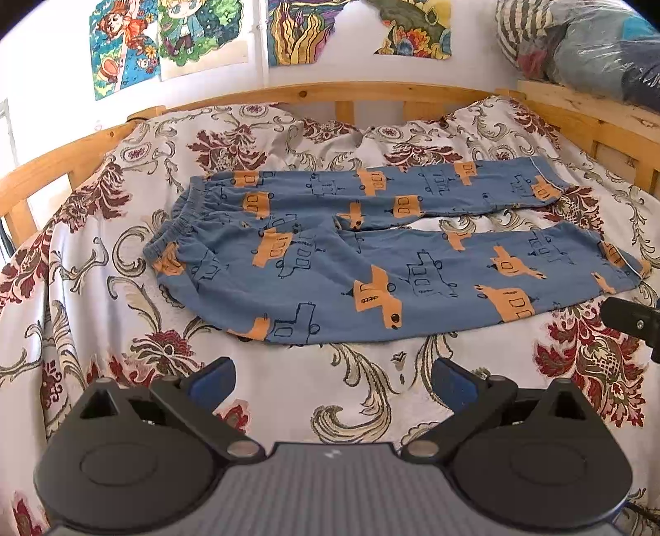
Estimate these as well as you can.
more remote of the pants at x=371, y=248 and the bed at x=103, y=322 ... the pants
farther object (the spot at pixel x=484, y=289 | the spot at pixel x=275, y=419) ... the spot at pixel x=484, y=289
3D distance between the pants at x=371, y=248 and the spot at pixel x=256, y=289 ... 146 millimetres
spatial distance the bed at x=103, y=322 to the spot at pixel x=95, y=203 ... 173 millimetres
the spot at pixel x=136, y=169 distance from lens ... 391 millimetres
